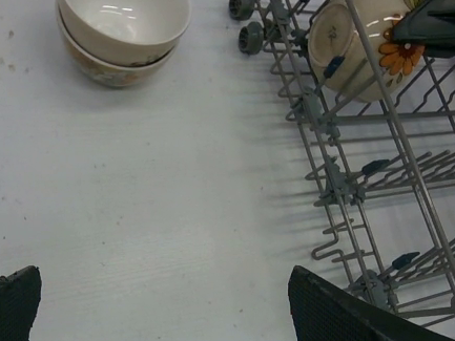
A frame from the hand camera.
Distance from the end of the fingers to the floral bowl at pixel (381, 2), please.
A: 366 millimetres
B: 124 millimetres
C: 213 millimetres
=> A
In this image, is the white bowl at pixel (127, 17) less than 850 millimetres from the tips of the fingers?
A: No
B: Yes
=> B
